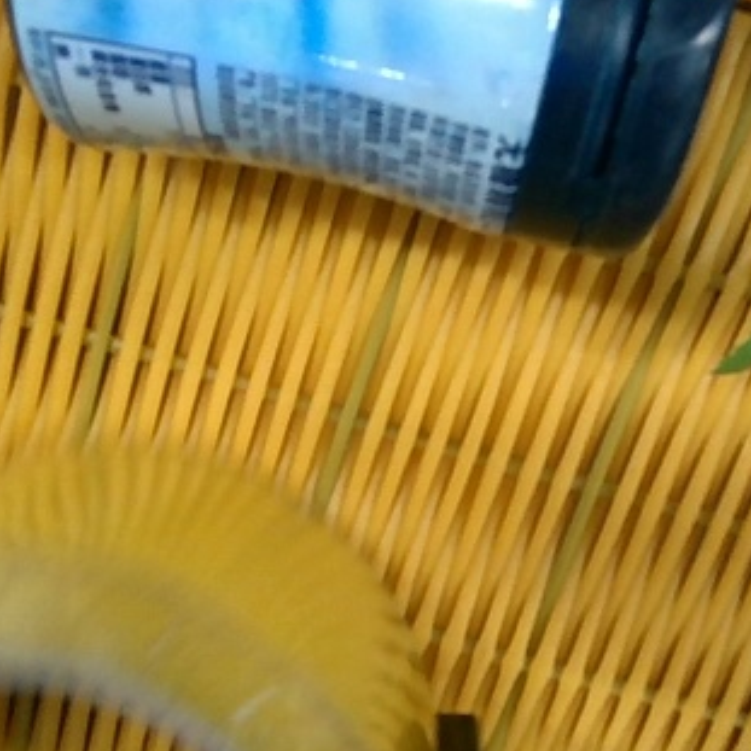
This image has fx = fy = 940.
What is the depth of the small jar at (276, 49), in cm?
10.4
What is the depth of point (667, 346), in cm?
15.2
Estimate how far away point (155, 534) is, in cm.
12.6
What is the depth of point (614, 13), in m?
0.097
